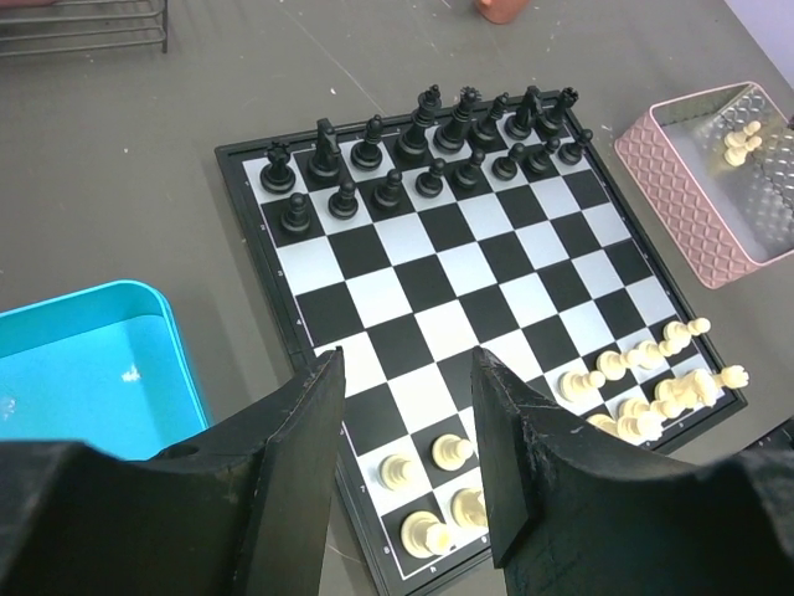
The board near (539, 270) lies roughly 24.6cm from the fingertips.
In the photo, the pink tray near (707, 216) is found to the right of the gripper.
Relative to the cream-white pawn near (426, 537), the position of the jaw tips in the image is higher.
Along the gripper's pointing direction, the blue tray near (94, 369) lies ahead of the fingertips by 6.7cm.
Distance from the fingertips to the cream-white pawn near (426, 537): 14.5cm.
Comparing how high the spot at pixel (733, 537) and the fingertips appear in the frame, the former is lower.
